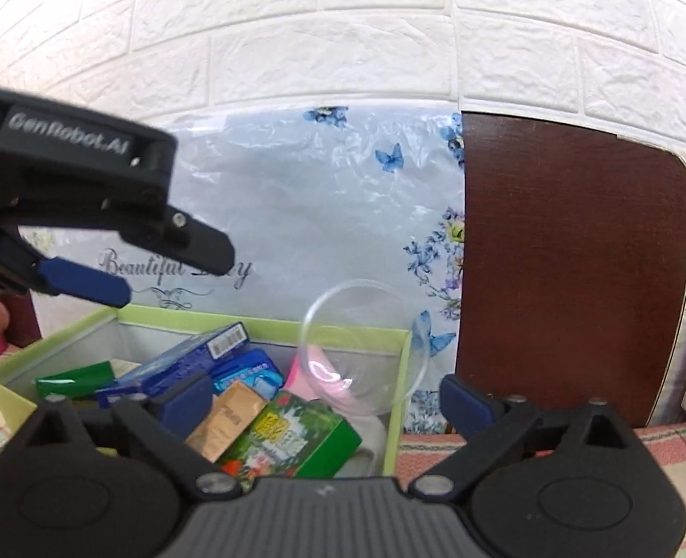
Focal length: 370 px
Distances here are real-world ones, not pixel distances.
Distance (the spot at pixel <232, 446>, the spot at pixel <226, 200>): 176mm
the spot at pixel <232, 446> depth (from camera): 180mm
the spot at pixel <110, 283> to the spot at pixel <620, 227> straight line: 338mm
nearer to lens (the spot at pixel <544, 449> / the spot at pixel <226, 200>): the spot at pixel <544, 449>
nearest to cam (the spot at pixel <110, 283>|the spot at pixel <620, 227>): the spot at pixel <110, 283>
